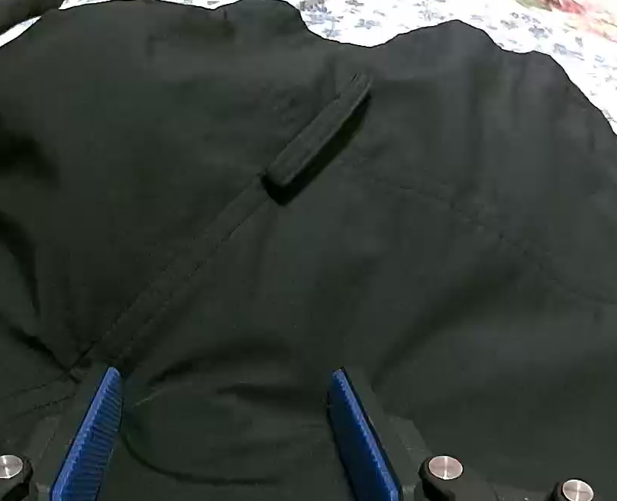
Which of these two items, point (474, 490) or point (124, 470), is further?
point (124, 470)

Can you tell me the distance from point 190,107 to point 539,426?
0.557ft

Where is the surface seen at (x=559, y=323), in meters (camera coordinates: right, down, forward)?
(0.097, 0.027, 0.161)

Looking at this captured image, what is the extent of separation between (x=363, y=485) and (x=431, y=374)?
0.064 metres

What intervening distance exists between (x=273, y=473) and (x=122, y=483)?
3.9 centimetres

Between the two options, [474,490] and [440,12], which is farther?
[440,12]

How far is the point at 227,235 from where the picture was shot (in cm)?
15.7

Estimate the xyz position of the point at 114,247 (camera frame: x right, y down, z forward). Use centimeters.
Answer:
(-6.3, -0.1, 14.5)

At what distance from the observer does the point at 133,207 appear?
0.148 m

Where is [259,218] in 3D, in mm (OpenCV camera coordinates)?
(-17, -11, 162)

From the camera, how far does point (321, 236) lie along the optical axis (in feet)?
0.532

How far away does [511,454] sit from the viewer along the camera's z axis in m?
0.127

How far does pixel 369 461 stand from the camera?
0.085m

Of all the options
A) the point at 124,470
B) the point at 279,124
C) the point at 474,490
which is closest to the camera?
the point at 474,490

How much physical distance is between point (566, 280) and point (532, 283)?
2.1 cm

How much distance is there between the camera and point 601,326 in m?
0.162

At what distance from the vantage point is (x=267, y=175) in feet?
0.549

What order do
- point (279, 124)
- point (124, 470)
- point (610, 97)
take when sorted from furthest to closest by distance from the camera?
point (610, 97), point (279, 124), point (124, 470)

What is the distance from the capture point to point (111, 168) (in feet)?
0.491

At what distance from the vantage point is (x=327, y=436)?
0.397ft

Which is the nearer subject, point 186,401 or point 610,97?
point 186,401

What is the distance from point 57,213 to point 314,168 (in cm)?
9.6

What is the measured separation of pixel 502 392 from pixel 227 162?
0.407 ft
